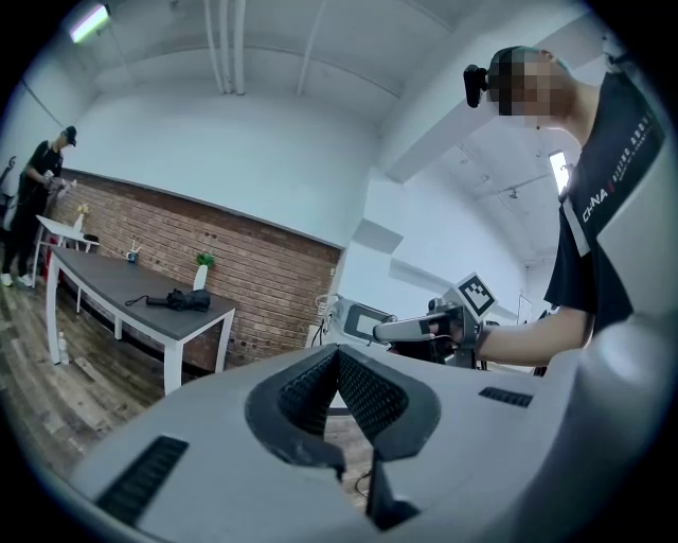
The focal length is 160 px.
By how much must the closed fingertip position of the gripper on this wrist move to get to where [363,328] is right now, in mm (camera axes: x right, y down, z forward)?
(115, 231, 605)

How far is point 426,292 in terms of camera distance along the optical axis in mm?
1689

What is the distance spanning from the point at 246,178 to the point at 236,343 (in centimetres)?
135.4

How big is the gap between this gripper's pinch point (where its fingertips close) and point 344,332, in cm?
63.0

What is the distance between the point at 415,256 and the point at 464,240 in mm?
1100

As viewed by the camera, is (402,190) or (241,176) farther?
(402,190)

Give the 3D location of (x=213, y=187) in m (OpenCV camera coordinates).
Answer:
(-1.005, -0.650, 1.025)

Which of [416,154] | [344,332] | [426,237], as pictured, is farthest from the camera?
[426,237]

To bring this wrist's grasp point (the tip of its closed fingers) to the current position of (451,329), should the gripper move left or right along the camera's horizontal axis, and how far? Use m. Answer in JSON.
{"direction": "right", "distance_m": 0.150}

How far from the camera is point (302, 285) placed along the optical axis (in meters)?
1.34

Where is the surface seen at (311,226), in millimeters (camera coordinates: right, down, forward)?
(-208, -333, 1270)

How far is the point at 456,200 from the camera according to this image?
1.98m

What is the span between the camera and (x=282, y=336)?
124.3cm

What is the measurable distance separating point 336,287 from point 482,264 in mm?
2512

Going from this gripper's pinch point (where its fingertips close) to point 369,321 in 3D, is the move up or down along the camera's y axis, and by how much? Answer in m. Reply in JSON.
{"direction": "down", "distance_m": 0.207}

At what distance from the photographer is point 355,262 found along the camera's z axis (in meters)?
1.29

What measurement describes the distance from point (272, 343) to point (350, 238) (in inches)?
43.09

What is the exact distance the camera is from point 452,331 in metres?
0.18

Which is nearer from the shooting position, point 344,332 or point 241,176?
point 344,332

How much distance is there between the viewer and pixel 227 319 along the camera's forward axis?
1069 mm

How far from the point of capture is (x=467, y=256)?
6.365 ft

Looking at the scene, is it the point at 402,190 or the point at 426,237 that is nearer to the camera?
the point at 402,190

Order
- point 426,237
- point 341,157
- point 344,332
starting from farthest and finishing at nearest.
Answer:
1. point 426,237
2. point 341,157
3. point 344,332

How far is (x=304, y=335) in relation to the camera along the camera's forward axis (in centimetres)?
130.4

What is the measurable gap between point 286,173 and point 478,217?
303.3 cm

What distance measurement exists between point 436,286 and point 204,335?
2.42 m

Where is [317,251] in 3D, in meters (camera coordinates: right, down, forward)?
(-0.181, -0.138, 1.410)
